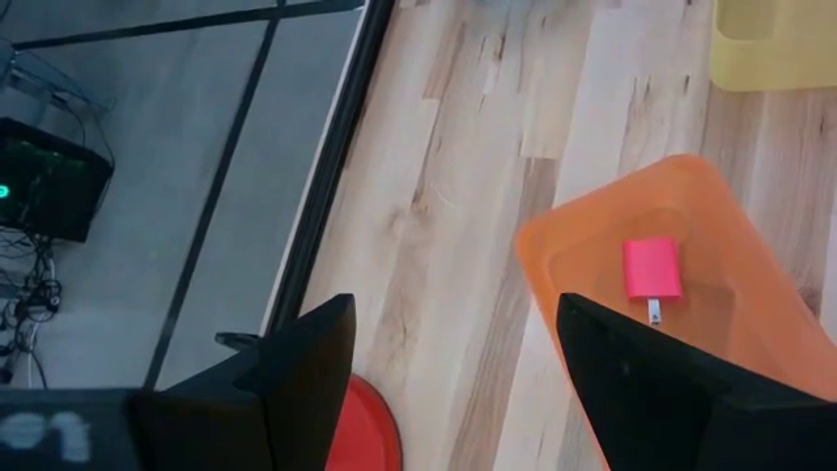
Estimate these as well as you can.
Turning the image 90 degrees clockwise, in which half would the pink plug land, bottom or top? bottom
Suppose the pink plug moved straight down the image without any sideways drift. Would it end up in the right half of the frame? yes
